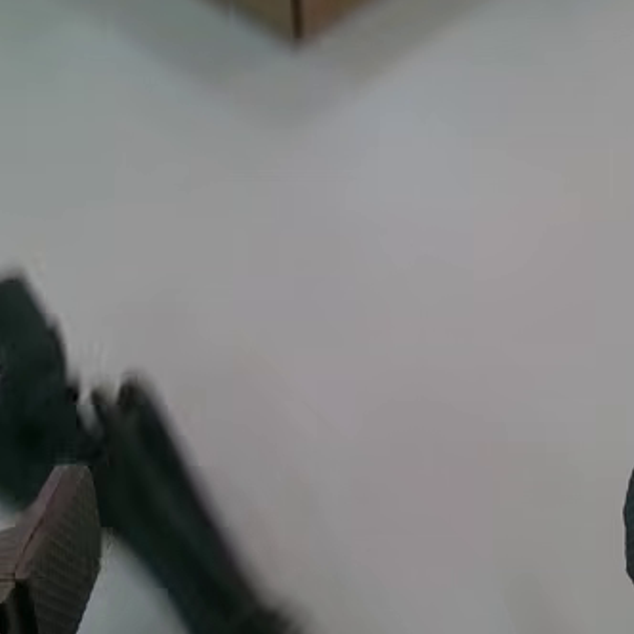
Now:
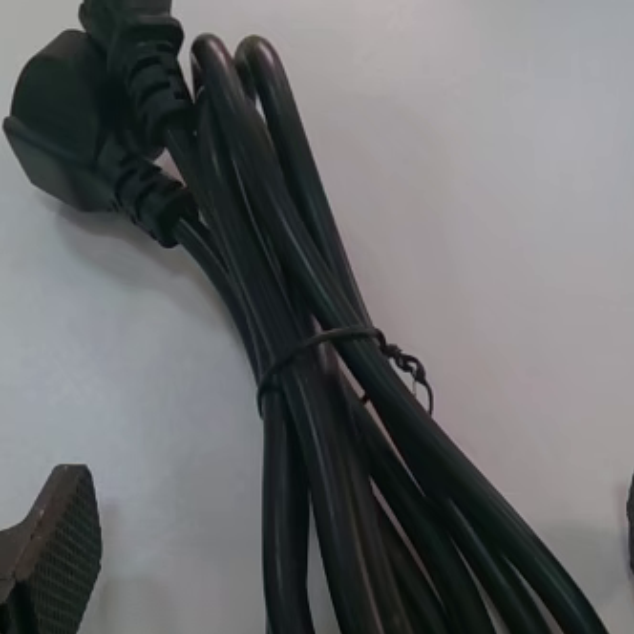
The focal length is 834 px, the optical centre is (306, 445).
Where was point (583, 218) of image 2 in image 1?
[381, 428]
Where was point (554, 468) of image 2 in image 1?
out of view
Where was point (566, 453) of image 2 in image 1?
[403, 622]
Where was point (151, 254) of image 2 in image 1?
hidden
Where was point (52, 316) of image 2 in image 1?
hidden
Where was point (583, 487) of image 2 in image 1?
out of view
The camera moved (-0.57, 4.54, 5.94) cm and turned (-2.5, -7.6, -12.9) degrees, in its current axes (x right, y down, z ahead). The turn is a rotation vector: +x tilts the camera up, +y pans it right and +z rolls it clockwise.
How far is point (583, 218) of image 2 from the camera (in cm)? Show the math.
In image 1: (381, 428)
Lens distortion: small
Corrected for the turn = (381, 428) rotated by (2.5, 7.6, 12.9) degrees = (500, 421)
Parallax in y = 421 - 218 = 203 px
Pixels from centre = 421 - 445 = -24 px
Depth = (focal length * move down - pixels from centre * move ahead) / parallax = (834 * 4.54 - (-24) * 5.94) / 203 = (3786.36 - (-142.56)) / 203 = 3928.92 / 203 = 19.4 cm
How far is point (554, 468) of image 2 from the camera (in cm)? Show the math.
In image 1: out of view, so can't triangulate
Estimated depth: about 16.4 cm
